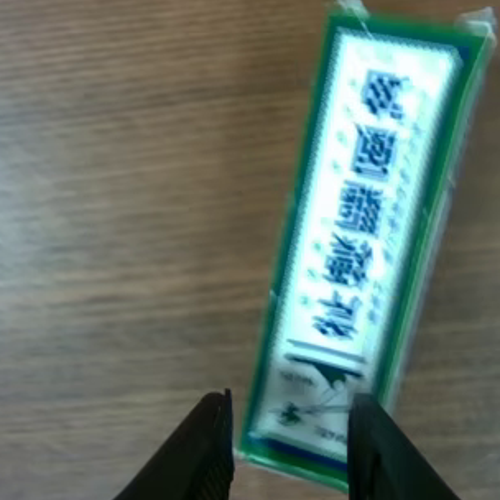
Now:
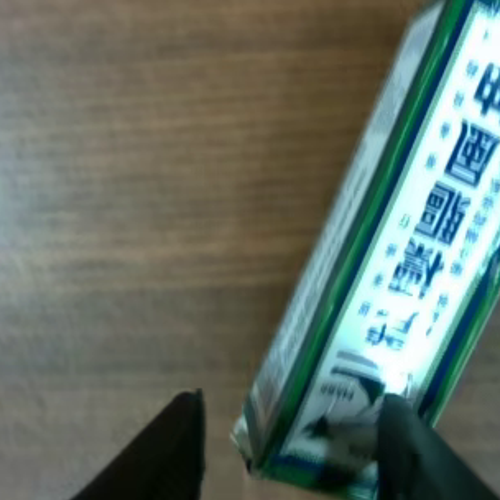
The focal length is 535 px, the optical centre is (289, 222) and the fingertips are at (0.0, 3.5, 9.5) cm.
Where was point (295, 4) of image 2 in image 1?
[268, 49]
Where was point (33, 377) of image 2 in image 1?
[55, 402]
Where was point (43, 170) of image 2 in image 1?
[52, 215]
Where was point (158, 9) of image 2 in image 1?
[146, 62]
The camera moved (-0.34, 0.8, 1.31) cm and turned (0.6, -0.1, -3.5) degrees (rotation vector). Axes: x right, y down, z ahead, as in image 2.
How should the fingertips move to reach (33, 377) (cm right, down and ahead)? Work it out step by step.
In image 1: (55, 402)
Lens distortion: small
Corrected for the turn = (55, 402) rotated by (-0.6, 0.1, 3.5) degrees = (45, 393)
Parallax in y = 393 − 377 = 16 px
Pixels from centre = 393 − 222 = 171 px
Depth = (focal length × move down − pixels from centre × move ahead) ÷ parallax = (535 × 0.8 − 171 × 1.31) ÷ 16 = (428 − 224.01) ÷ 16 = 203.99 ÷ 16 = 12.7 cm
Right of the camera = (x − centre x) × depth ÷ focal length = (33 − 289) × 12.7 ÷ 535 = -6.1 cm
Down from the camera = (y − centre y) × depth ÷ focal length = (377 − 222) × 12.7 ÷ 535 = 3.7 cm
Offset = (right, down, depth) − fingertips = (-6.1, 3.7, 12.7) − (0.0, 3.5, 9.5) = (-6.1, 0.2, 3.2) cm
Between the fingers? no
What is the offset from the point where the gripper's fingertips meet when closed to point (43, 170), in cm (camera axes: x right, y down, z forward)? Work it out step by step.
In image 1: (52, 215)
Lens distortion: small
Corrected for the turn = (52, 215) rotated by (-0.6, 0.1, 3.5) degrees = (54, 206)
Parallax in y = 206 − 170 = 36 px
Pixels from centre = 206 − 222 = -16 px
Depth = (focal length × move down − pixels from centre × move ahead) ÷ parallax = (535 × 0.8 − (-16) × 1.31) ÷ 36 = (428 − (-20.96)) ÷ 36 = 448.96 ÷ 36 = 12.5 cm
Right of the camera = (x − centre x) × depth ÷ focal length = (43 − 289) × 12.5 ÷ 535 = -5.7 cm
Down from the camera = (y − centre y) × depth ÷ focal length = (170 − 222) × 12.5 ÷ 535 = -1.2 cm
Offset = (right, down, depth) − fingertips = (-5.7, -1.2, 12.5) − (0.0, 3.5, 9.5) = (-5.7, -4.7, 3.0) cm
Between the fingers? no
